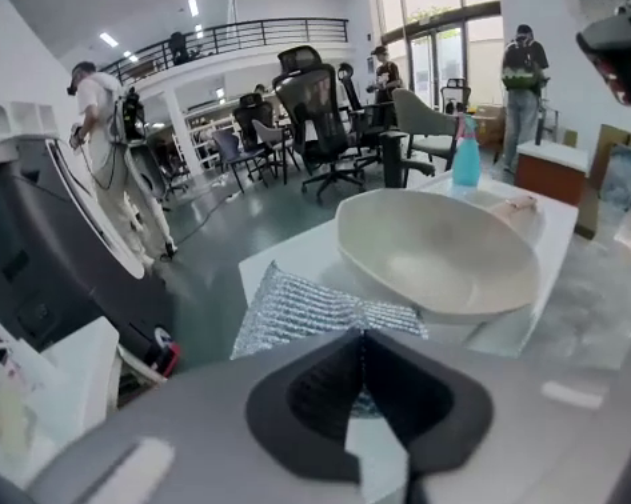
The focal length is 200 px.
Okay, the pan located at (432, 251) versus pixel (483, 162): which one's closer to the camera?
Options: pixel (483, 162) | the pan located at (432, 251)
the pan located at (432, 251)
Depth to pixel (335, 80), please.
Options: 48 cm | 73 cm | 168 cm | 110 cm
110 cm
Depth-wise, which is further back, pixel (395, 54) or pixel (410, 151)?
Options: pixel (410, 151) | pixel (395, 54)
pixel (395, 54)
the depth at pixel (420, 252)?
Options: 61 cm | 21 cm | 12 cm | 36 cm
36 cm
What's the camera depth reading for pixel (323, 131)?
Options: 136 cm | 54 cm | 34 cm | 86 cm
136 cm
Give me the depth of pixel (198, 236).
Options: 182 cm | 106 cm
182 cm
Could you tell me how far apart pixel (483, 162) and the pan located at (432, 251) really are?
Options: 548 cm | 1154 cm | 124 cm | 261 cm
261 cm
